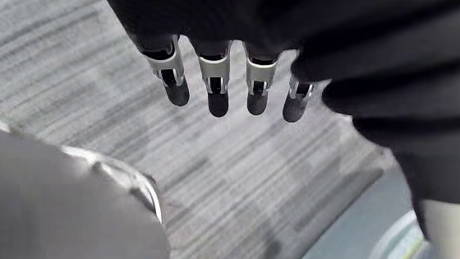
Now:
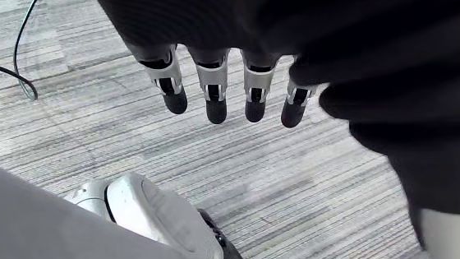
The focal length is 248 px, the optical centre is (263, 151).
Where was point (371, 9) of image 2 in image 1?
on the gripper
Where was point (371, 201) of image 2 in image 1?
[262, 165]
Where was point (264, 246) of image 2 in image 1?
[174, 226]
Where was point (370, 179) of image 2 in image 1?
[260, 147]
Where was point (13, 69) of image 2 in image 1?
out of view
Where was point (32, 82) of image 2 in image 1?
out of view
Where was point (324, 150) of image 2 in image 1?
[217, 129]
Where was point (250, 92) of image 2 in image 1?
on the gripper
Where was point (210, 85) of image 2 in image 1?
on the gripper
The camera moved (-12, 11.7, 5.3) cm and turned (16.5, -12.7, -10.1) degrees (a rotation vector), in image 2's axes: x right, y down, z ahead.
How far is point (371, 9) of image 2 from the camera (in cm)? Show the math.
Match in image 1: it moves with the camera, so can't triangulate
Depth by eye ≈ 4.4 cm
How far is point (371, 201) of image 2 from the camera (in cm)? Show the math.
Match in image 1: (262, 165)
Lens distortion: small
With the camera's turn undone = (262, 165) rotated by (-16.5, 12.7, 10.1) degrees = (310, 246)
Shift in x = 310 − 371 = -61 px
Pixels from centre = 310 − 263 = 47 px
Depth = (focal length × move right − pixels from centre × move ahead) ÷ shift = (248 × (-12) − 47 × 5.3) ÷ (-61) = (-2976 − 249.1) ÷ (-61) = -3225.1 ÷ (-61) = 52.9 cm
